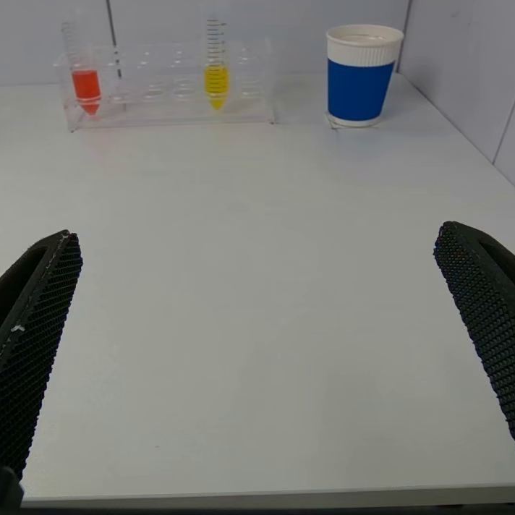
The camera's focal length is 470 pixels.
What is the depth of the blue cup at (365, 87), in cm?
49.3
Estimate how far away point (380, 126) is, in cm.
51.7
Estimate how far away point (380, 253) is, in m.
0.342
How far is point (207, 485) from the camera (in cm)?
21.2
